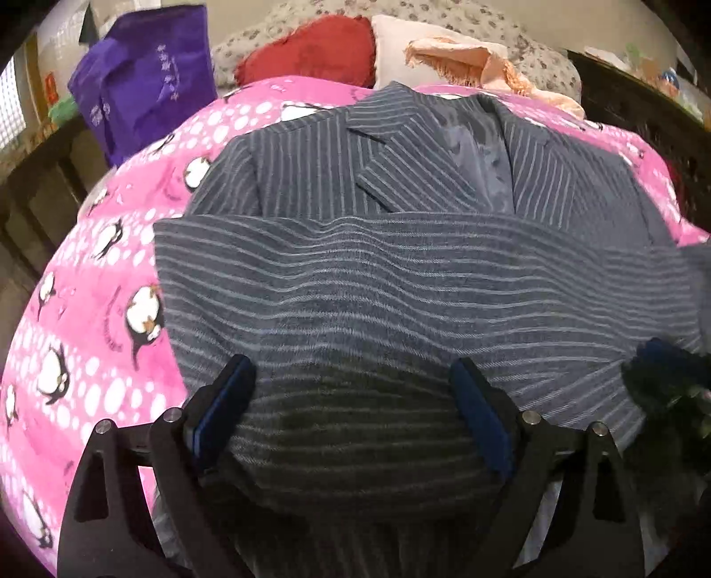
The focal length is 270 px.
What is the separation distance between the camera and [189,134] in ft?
0.73

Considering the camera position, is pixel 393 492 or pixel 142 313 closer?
pixel 393 492

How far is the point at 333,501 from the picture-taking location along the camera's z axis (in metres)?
0.08

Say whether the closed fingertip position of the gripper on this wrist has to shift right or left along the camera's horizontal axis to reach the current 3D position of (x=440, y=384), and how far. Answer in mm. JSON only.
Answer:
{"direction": "right", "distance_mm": 38}

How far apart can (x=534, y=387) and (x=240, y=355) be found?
0.430 ft

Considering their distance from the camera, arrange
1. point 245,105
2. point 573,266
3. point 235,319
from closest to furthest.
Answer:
point 235,319 → point 573,266 → point 245,105

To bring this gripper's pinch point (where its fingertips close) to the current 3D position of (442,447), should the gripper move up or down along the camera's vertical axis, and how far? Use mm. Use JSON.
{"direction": "down", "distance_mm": 26}

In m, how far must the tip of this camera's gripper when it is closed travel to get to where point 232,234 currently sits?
0.09

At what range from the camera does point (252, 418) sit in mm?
99

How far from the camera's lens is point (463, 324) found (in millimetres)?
124

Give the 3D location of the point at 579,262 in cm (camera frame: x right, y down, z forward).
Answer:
(16.0, -1.9, 14.2)

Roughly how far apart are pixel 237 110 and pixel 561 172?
1.032 ft

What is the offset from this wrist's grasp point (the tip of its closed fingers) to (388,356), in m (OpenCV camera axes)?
(0.015, -0.007, -0.021)

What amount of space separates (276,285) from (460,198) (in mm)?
128

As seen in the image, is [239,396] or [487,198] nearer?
[239,396]

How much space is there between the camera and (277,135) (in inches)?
6.81

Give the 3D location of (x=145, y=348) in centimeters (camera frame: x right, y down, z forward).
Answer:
(-12.6, 3.6, 12.9)

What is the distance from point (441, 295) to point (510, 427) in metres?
0.08

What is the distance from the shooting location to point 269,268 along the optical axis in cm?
13.3

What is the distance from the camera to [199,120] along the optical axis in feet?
0.75

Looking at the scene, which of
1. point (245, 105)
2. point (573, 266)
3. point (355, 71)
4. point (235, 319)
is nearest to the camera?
point (235, 319)

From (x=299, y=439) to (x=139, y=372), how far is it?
0.11 metres

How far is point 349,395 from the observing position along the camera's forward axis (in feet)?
0.34

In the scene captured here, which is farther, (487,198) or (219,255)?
(487,198)

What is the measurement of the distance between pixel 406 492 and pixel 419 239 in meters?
0.13

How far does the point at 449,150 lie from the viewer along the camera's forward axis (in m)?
0.17

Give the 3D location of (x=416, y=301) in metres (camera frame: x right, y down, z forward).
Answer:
(0.030, 0.006, 0.127)
